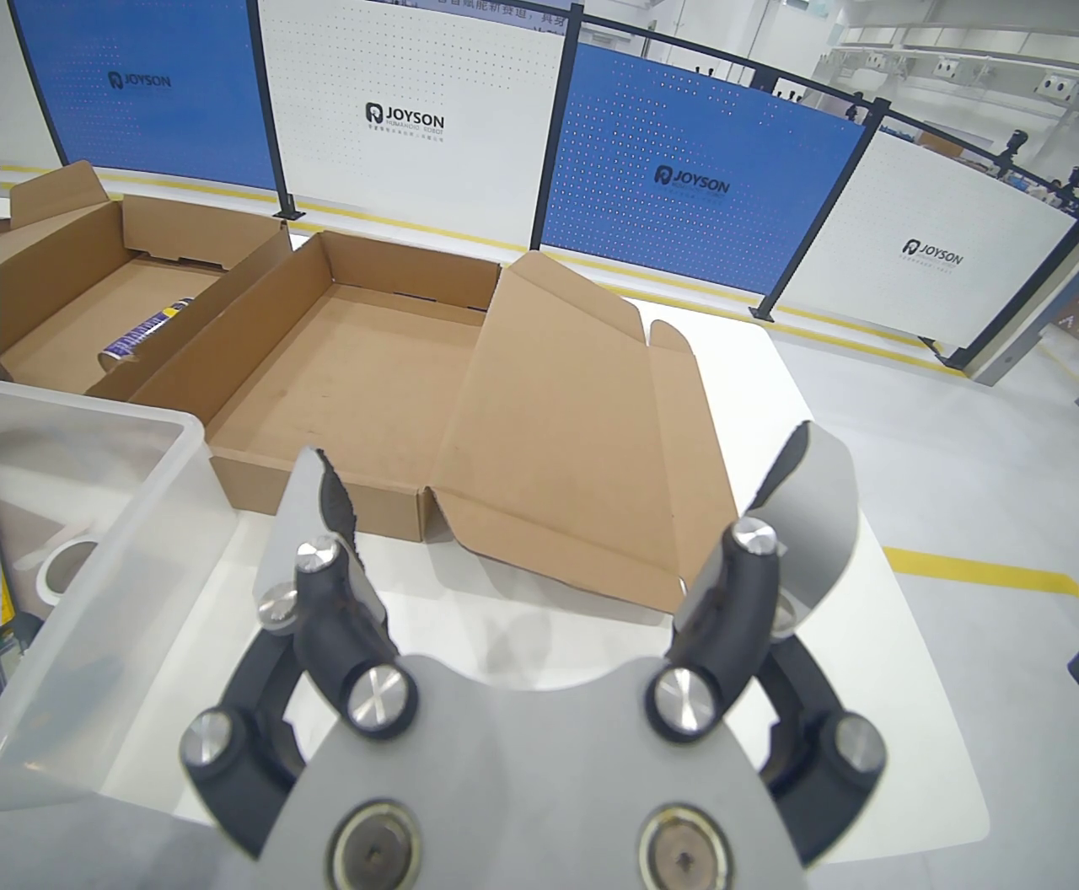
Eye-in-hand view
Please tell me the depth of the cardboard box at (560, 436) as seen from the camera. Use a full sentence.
The cardboard box at (560, 436) has a depth from the camera of 336 mm.
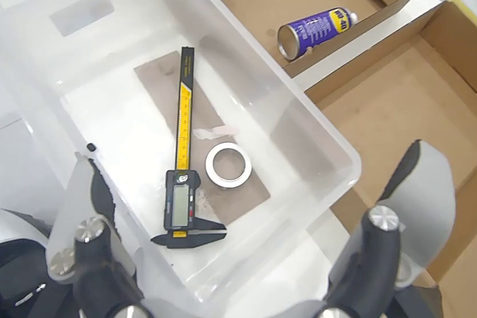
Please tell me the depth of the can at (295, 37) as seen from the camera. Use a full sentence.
The can at (295, 37) has a depth from the camera of 329 mm.
